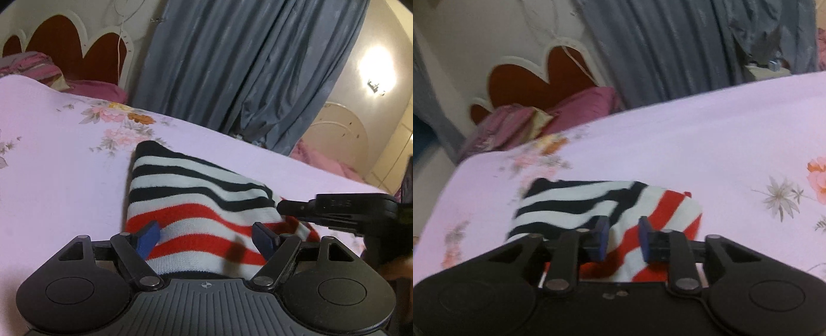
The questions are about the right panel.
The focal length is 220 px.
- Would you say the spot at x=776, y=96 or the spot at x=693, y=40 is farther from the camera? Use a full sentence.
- In this photo, of the spot at x=776, y=96 and the spot at x=693, y=40, the more distant one is the spot at x=693, y=40.
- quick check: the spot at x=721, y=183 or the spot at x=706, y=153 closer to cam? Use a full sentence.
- In this photo, of the spot at x=721, y=183 and the spot at x=706, y=153, the one closer to the camera is the spot at x=721, y=183.
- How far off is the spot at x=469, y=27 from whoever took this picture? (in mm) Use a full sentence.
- In camera coordinates, the spot at x=469, y=27 has a depth of 1182 mm.
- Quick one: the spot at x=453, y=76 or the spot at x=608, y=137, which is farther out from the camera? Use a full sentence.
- Comparing the spot at x=608, y=137 with the spot at x=453, y=76, the object at greater depth is the spot at x=453, y=76.
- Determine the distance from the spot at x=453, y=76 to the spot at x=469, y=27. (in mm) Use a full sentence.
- The Euclidean distance from the spot at x=453, y=76 to the spot at x=469, y=27 measures 547 mm.
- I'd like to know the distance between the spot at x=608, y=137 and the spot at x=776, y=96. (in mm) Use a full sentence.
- Going straight from the spot at x=608, y=137 to the spot at x=776, y=96 covers 297 mm.
